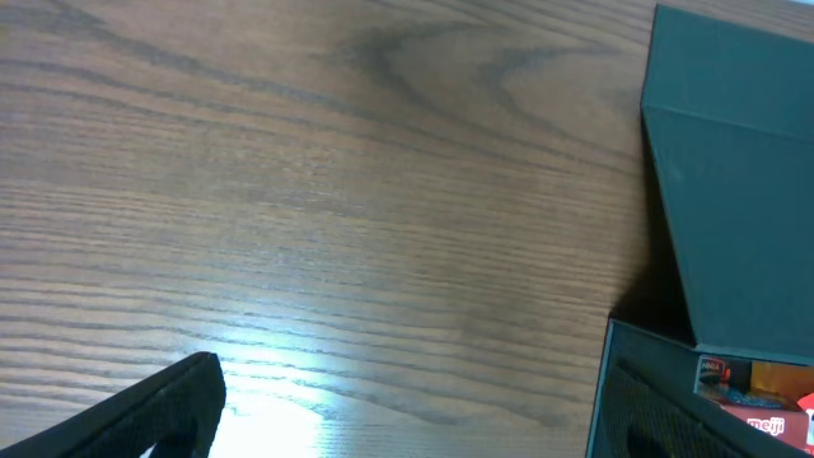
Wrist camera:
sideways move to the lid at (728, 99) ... right 25.2 cm
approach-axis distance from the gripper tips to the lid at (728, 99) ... 26.6 cm
